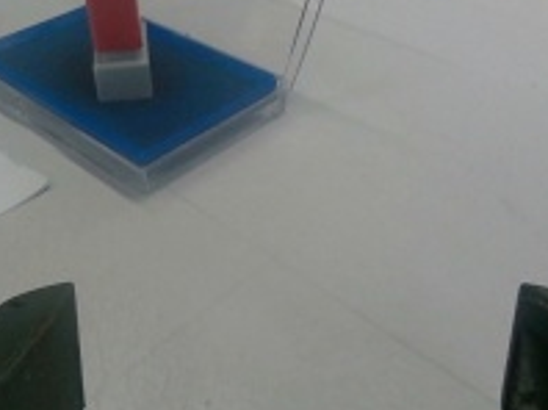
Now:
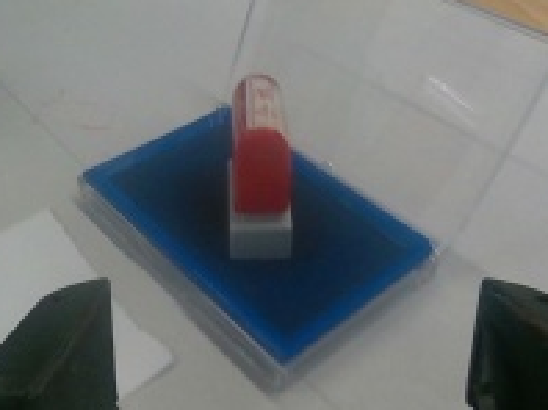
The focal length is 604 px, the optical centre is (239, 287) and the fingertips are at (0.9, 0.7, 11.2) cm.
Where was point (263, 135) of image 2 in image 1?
out of view
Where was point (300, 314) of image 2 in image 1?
[159, 132]
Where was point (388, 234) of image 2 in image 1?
[235, 73]
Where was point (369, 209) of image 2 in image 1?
[222, 59]
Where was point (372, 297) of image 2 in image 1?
[222, 117]
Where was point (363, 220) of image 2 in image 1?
[217, 66]
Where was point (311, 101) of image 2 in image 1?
out of view
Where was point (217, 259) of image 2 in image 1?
[86, 102]
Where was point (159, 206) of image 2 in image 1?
[35, 72]
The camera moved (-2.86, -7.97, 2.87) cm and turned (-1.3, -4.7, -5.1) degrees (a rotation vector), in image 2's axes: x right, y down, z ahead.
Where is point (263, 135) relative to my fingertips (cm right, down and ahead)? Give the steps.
Match in image 1: out of view, so can't triangulate
Depth by eye ≈ 20.1 cm
Right of the camera = (x - centre x) × depth / focal length = (263 - 239) × 20.1 / 604 = 0.8 cm
Down from the camera = (y - centre y) × depth / focal length = (135 - 287) × 20.1 / 604 = -5.1 cm
From the fingertips = (right, down, depth) - fingertips = (0.8, -5.1, 20.1) - (0.9, 0.7, 11.2) = (-0.1, -5.8, 8.9) cm
Between the fingers? no
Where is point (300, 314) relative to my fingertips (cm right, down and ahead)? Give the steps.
Match in image 1: (159, 132)
Lens distortion: small
Corrected for the turn = (159, 132) rotated by (1.3, 4.7, 5.1) degrees = (223, 114)
Shift in y = 114 - 314 = -200 px
Pixels from centre = 114 - 287 = -173 px
Depth = (focal length × move down - pixels from centre × move ahead) / shift = (604 × (-7.97) - (-173) × 2.87) / (-200) = (-4813.88 - (-496.51)) / (-200) = -4317.37 / (-200) = 21.6 cm
Right of the camera = (x - centre x) × depth / focal length = (300 - 239) × 21.6 / 604 = 2.2 cm
Down from the camera = (y - centre y) × depth / focal length = (314 - 287) × 21.6 / 604 = 1.0 cm
From the fingertips = (right, down, depth) - fingertips = (2.2, 1.0, 21.6) - (0.9, 0.7, 11.2) = (1.3, 0.3, 10.4) cm
Between the fingers? no
